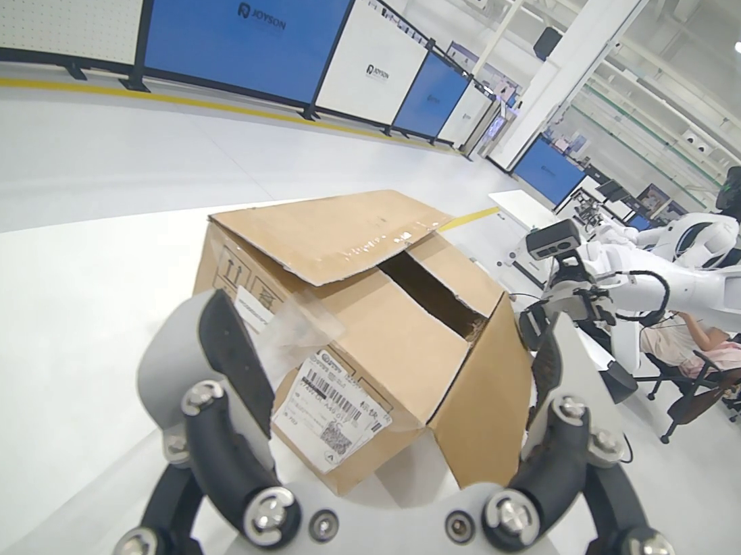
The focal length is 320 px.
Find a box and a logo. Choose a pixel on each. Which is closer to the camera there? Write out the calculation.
Box: at (425, 350), depth: about 26.9 cm
Logo: at (244, 10), depth: about 195.2 cm
Compare the depths: 26.9 < 195.2
Closer: box
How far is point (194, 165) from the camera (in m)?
1.665
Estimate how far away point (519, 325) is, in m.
0.461
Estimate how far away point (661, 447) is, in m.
2.113
